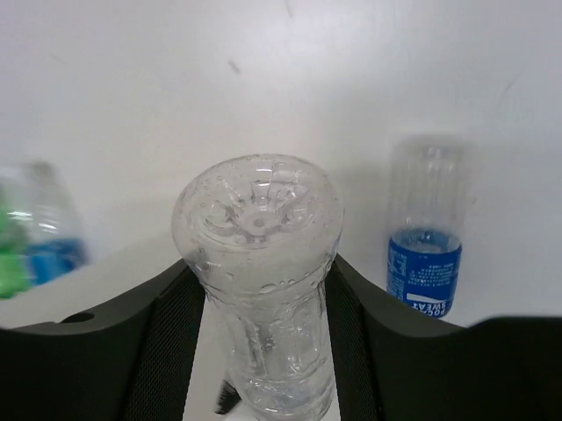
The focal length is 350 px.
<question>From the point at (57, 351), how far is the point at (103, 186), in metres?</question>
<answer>0.416 metres.</answer>
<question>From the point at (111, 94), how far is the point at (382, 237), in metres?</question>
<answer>0.333 metres.</answer>
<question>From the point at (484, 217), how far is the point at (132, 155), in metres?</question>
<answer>0.382 metres.</answer>
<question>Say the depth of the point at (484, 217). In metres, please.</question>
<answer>0.332 metres.</answer>
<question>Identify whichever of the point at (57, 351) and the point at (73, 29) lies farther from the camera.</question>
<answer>The point at (73, 29).</answer>
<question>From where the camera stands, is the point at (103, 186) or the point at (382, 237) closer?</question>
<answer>The point at (382, 237).</answer>
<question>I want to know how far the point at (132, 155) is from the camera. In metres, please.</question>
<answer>0.396 metres.</answer>
